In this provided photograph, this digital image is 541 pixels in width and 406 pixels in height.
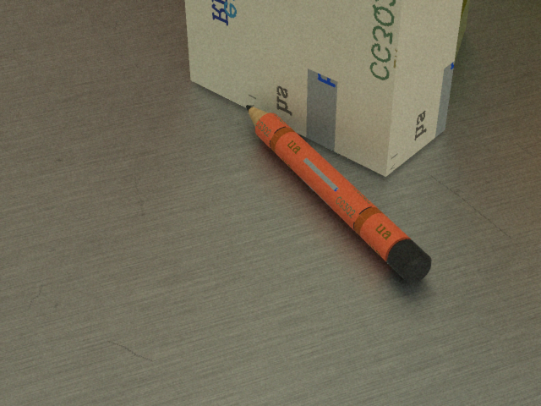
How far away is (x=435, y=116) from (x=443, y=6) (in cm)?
4.6

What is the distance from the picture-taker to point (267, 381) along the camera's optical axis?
0.253 m

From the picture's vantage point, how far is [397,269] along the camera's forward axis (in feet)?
0.918

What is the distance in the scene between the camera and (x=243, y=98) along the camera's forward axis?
354 mm

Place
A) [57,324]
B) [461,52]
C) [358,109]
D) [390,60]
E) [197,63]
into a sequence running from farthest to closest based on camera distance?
1. [461,52]
2. [197,63]
3. [358,109]
4. [390,60]
5. [57,324]

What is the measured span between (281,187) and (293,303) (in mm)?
56

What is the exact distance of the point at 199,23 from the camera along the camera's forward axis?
349 mm

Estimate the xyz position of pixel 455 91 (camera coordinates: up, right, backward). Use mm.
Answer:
(44, 73, -365)

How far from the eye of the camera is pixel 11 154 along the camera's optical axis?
0.335 meters

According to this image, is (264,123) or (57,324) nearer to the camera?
(57,324)

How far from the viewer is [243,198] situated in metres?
0.314

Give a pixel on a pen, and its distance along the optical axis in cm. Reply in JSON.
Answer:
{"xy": [342, 197], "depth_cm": 29.9}

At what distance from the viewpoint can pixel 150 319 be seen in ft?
0.891

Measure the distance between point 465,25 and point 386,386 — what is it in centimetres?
19.8

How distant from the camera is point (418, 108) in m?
0.318

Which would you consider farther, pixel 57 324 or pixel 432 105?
pixel 432 105

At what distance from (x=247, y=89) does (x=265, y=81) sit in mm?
12

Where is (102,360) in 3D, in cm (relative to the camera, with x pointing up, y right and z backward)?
(-4.4, -4.7, -25.9)
